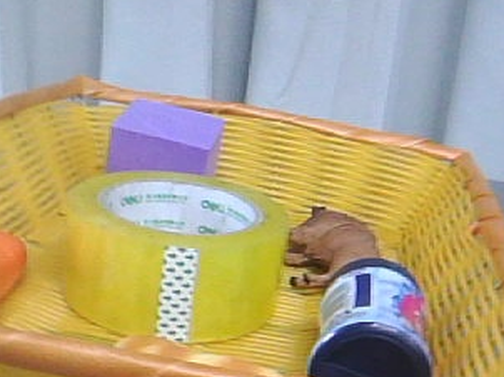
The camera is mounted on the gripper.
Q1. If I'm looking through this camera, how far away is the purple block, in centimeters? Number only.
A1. 47.7

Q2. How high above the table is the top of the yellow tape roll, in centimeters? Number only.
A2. 5.9

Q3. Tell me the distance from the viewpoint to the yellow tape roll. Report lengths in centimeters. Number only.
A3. 35.0

